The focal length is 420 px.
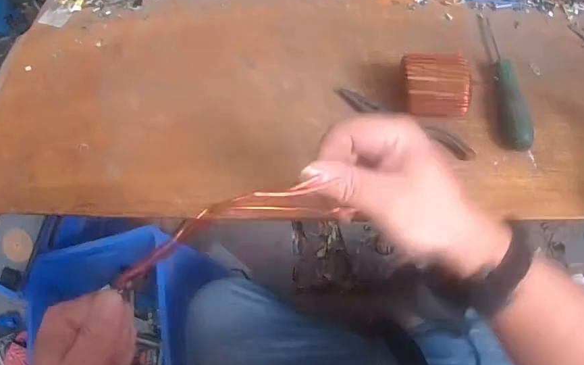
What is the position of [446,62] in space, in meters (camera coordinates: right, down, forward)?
(0.153, -0.122, 0.385)

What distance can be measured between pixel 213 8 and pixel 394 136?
1.425 feet

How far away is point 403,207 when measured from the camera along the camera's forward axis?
0.226 m

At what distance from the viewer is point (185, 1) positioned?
578mm

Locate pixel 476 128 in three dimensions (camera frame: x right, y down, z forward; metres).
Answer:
(0.197, -0.060, 0.415)

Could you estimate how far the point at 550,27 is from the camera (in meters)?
0.447

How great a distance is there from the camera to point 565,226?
100.4 cm

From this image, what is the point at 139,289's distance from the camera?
0.926 m

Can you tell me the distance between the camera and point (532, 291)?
0.234 meters

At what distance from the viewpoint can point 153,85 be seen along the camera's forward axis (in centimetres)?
51.5

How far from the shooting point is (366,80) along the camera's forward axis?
0.460m

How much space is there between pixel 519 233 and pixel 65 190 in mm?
1063

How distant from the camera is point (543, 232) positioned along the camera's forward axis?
101.0 cm

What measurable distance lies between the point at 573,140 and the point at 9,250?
108.9 cm

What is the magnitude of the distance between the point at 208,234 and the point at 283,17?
782 mm

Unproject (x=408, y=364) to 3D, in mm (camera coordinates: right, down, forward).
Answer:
(141, 221, 459)
